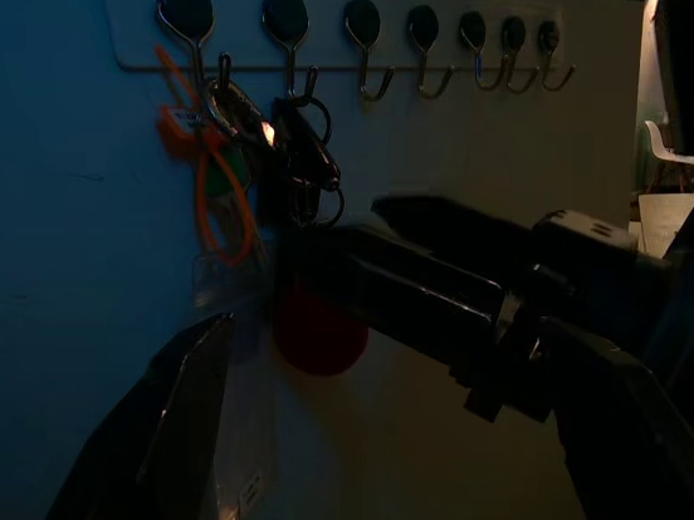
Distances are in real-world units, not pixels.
Report the point-to-point distance between the point at [161, 34] and the point at [18, 358]. Use a full sentence.
Answer:
The distance separating the point at [161, 34] and the point at [18, 358] is roughly 9.9 cm.
The point at [556, 81] — depth? Use a full sentence.
Answer:
The image puts the point at [556, 81] at a depth of 29.7 cm.
What is the distance between the camera and the point at [66, 60]? Use a full sentence.
Answer:
The point at [66, 60] has a depth from the camera of 13.4 cm.
What distance is the point at [156, 111] from the camera at? Use a full sentence.
Answer:
Looking through the camera, the point at [156, 111] is about 15.1 cm away.
What distance separates the point at [86, 114] from the camera? Use a full sentence.
Answer:
The distance between the lens and the point at [86, 114] is 13.9 cm.
